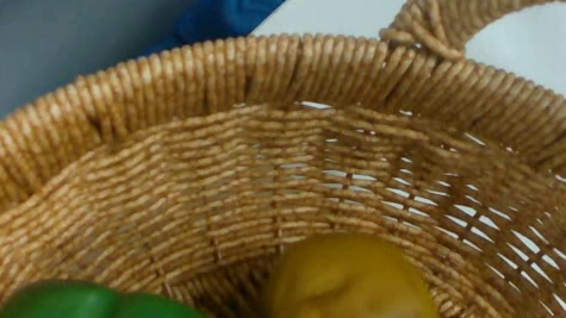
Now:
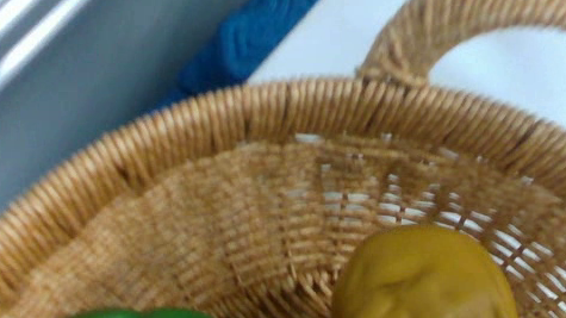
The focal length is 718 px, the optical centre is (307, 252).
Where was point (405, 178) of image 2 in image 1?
[420, 162]
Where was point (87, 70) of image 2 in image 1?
[74, 5]
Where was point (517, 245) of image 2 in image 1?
[536, 250]
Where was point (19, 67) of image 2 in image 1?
out of view
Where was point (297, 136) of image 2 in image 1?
[304, 103]
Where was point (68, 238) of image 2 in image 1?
[24, 195]
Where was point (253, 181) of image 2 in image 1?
[247, 149]
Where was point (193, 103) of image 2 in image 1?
[188, 51]
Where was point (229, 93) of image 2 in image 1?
[231, 44]
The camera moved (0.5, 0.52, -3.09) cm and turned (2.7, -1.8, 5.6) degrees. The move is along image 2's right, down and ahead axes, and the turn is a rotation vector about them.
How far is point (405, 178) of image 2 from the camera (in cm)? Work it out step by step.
In image 1: (420, 162)
Lens distortion: small
With the camera's turn undone = (420, 162) rotated by (-2.7, 1.8, -5.6) degrees = (435, 184)
Parallax in x = 435 − 405 = 30 px
Pixels from centre = 435 − 307 = 128 px
Depth = (focal length × move right − pixels from centre × move ahead) ÷ parallax = (718 × 0.5 − 128 × (-3.09)) ÷ 30 = (359 − (-395.52)) ÷ 30 = 754.52 ÷ 30 = 25.2 cm
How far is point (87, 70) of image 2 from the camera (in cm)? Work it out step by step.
In image 1: (74, 5)
Lens distortion: small
With the camera's turn undone = (74, 5) rotated by (-2.7, 1.8, -5.6) degrees = (81, 67)
Parallax in x = 81 − 87 = -6 px, too small to triangulate
Estimated depth ≈ 53.1 cm
